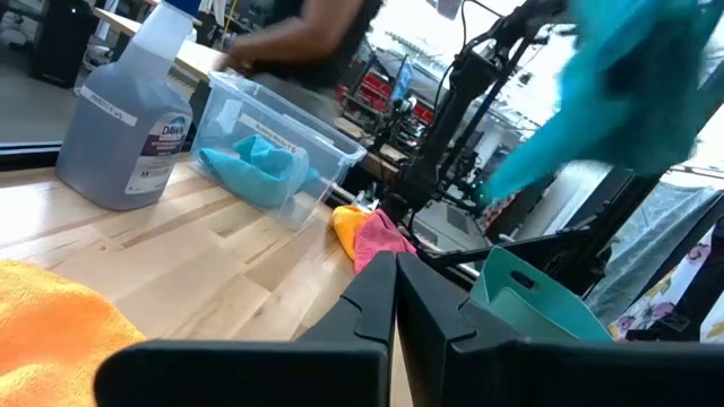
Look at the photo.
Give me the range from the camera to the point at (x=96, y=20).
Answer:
about 106.5 in
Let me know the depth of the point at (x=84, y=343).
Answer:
about 9.5 in
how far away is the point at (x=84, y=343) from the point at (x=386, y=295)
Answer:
about 10.4 in
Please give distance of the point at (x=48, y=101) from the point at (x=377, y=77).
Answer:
about 104.4 in
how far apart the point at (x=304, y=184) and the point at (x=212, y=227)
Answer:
about 6.2 in
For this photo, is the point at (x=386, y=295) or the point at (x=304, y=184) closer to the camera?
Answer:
the point at (x=386, y=295)
